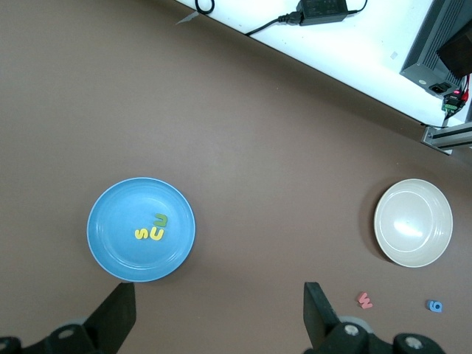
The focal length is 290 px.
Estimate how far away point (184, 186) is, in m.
0.584
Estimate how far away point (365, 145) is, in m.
0.653
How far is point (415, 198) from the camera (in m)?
0.659
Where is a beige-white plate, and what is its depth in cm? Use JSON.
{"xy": [402, 247], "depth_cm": 64.9}
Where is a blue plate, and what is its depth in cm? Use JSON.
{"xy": [122, 254], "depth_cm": 55.0}
